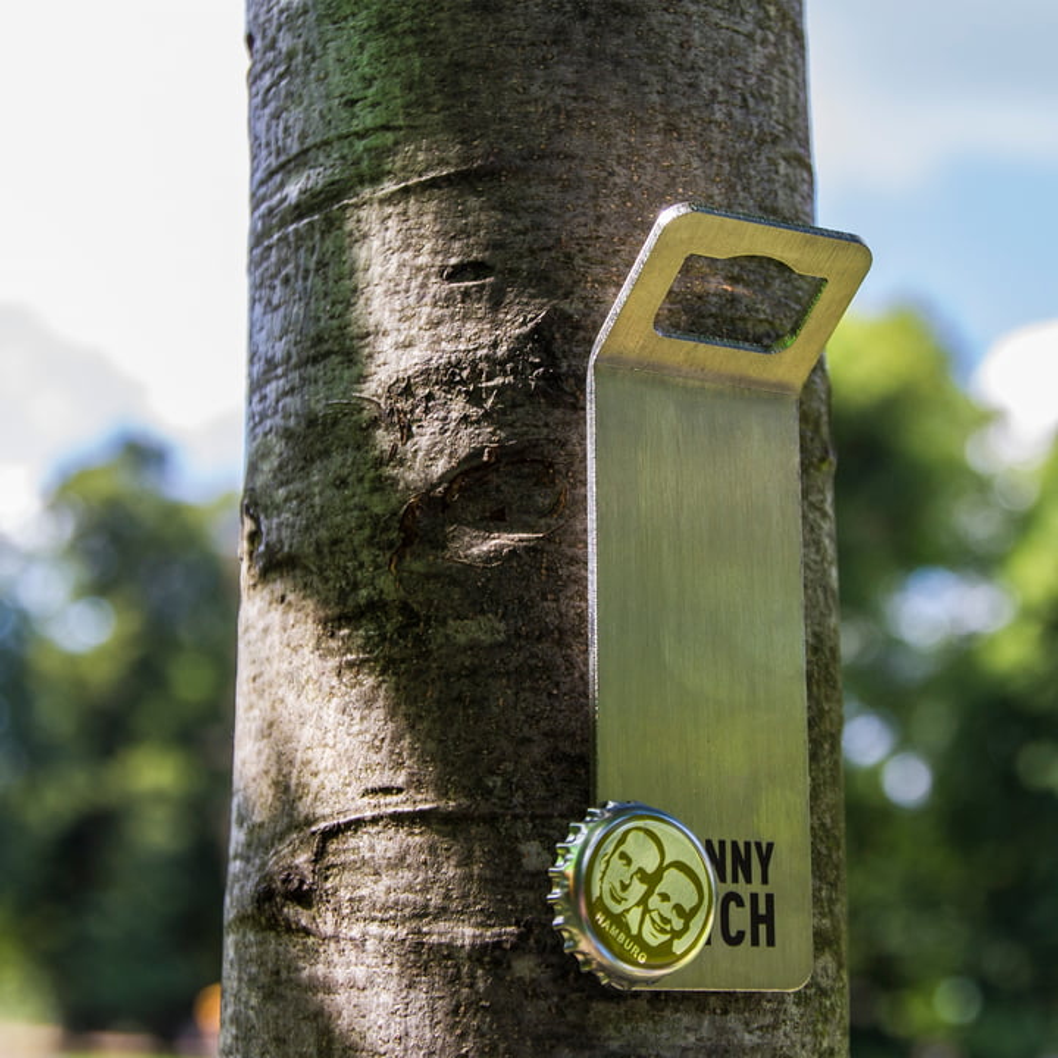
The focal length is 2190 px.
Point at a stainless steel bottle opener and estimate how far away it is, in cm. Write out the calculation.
Pixel: (706, 604)
Endpoints: (706, 210), (706, 986)
Size in pixels = 986 - 210 = 776 px
Physical size ≈ 13.7 cm
Distance from the camera = focal length × physical size / size in pixels = 2190 × 13.7 / 776 = 38.7 cm
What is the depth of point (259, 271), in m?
0.441
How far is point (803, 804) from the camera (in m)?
0.390
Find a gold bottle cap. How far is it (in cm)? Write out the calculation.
Pixel: (632, 894)
Endpoints: (619, 803), (645, 983)
Size in pixels = √((645 - 619)² + (983 - 803)²) = 182 px
Physical size ≈ 3.1 cm
Distance from the camera = focal length × physical size / size in pixels = 2190 × 3.1 / 182 = 37.3 cm
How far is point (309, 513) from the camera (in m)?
0.408
